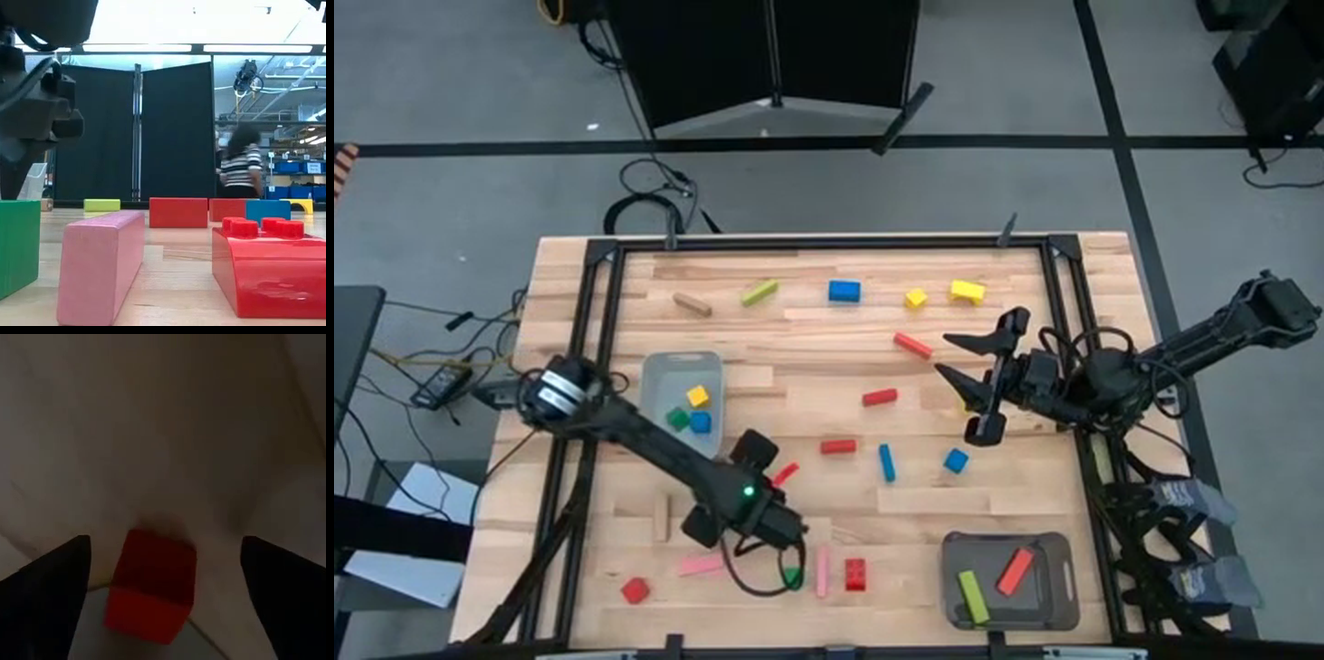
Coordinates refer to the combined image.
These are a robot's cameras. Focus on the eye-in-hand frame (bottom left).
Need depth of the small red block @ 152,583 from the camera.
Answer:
Somewhere near 105 mm.
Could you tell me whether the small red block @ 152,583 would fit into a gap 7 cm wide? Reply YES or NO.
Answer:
YES
